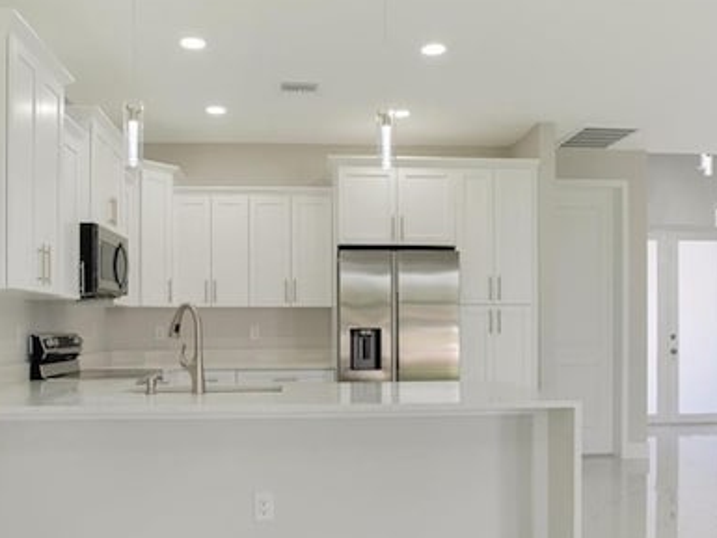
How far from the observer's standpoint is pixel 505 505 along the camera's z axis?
2726 millimetres

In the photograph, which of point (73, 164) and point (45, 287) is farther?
point (73, 164)

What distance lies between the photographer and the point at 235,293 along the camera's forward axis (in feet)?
17.0

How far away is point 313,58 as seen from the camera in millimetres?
3855

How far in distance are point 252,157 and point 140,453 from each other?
344 centimetres

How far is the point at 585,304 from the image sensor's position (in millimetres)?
5775

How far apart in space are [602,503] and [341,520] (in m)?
2.40

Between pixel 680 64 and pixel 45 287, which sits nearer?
pixel 45 287

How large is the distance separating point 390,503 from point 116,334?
3460 millimetres

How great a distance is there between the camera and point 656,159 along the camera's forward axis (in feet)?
25.2

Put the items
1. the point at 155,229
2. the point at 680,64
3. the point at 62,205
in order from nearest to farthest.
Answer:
the point at 62,205 → the point at 680,64 → the point at 155,229

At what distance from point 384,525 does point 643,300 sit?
3884 millimetres

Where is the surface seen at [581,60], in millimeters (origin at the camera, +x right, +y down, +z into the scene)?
(1266, -1177, 3929)

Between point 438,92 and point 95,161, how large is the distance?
7.12ft

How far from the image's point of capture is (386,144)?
8.73 ft

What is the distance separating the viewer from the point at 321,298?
523cm

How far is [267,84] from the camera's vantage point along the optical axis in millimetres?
4244

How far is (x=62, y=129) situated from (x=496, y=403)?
94.7 inches

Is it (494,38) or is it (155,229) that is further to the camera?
(155,229)

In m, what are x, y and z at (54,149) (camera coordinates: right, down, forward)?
(-1.39, -0.54, 3.05)

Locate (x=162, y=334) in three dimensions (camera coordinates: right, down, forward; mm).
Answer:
(-1610, 540, 5389)

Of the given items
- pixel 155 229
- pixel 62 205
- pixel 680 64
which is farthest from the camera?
pixel 155 229

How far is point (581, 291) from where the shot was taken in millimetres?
5778
